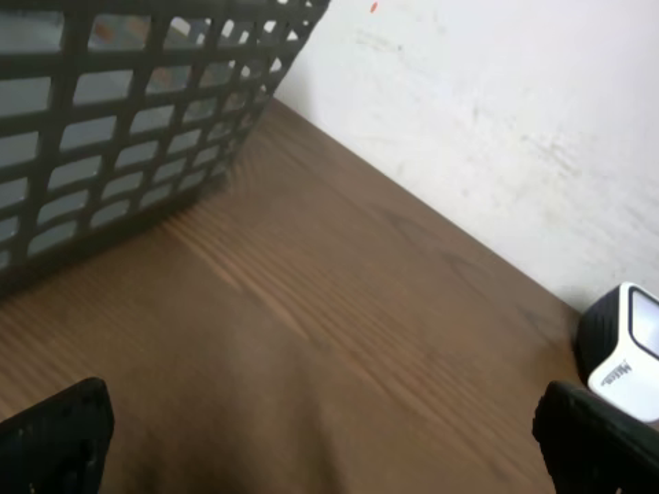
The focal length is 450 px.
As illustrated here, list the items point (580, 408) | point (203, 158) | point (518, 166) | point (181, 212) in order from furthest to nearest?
point (518, 166) > point (181, 212) > point (203, 158) > point (580, 408)

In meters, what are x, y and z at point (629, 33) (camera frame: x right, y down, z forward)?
(0.314, -0.224, 0.467)

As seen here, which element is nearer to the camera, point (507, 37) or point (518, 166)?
point (507, 37)

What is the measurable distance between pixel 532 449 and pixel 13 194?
38.8cm

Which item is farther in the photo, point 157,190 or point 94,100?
point 157,190

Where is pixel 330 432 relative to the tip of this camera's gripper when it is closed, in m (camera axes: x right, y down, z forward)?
(0.003, 0.082, 0.182)

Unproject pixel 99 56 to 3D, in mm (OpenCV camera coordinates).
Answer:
(-80, -66, 152)

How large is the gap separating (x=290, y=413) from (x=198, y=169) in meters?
0.169

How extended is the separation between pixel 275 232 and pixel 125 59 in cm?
24.1

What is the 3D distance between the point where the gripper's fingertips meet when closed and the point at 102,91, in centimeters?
14.8

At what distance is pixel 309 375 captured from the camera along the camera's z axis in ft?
0.986

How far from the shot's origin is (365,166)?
0.599 m

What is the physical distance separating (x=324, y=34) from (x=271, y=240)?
32.8 centimetres

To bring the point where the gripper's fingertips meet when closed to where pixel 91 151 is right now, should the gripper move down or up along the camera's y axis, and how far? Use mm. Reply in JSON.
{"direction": "up", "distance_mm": 75}

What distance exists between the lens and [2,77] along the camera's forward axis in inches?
5.04

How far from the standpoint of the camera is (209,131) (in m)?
0.268

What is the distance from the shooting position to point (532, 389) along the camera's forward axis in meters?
0.419

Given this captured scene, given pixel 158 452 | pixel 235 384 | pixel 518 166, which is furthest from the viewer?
pixel 518 166

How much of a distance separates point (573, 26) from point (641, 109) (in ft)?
0.386

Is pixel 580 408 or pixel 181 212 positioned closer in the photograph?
pixel 580 408

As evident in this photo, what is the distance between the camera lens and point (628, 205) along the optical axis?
0.532 metres

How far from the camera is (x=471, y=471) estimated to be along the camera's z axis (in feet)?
1.020

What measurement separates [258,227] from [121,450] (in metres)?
0.216

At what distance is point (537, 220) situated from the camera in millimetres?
575

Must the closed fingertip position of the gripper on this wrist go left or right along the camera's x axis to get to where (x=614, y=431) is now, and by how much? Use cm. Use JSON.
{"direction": "right", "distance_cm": 4.9}

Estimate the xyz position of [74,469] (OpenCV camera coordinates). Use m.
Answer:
(-0.049, 0.043, 0.085)

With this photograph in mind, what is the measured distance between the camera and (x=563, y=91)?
50.8 cm
